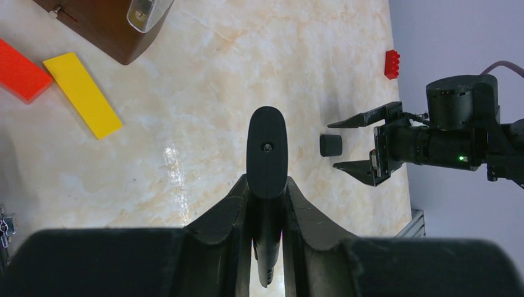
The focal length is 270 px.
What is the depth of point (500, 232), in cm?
66.4
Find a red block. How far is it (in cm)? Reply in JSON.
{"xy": [392, 55], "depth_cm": 66.0}
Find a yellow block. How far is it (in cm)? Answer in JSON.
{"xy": [64, 66], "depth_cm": 22.5}
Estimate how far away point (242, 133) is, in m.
0.366
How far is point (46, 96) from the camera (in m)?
0.227
